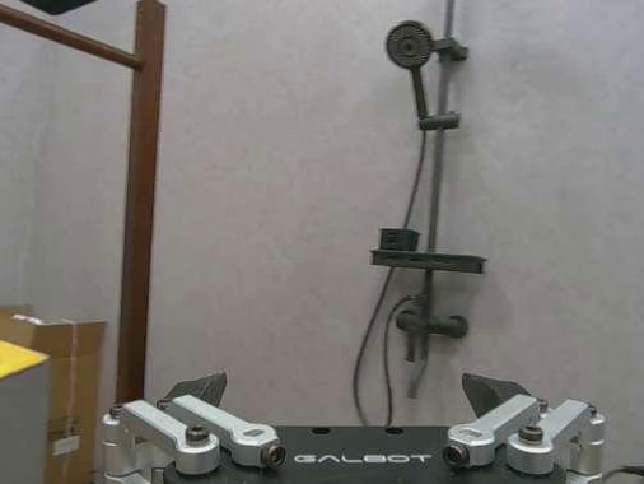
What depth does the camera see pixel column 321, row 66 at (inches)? 62.3
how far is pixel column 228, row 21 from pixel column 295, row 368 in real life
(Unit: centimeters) 123.9
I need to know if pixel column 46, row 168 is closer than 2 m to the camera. no
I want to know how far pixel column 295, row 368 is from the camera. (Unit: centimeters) 155.3
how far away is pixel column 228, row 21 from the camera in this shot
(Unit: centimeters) 180.9
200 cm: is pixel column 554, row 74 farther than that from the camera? no
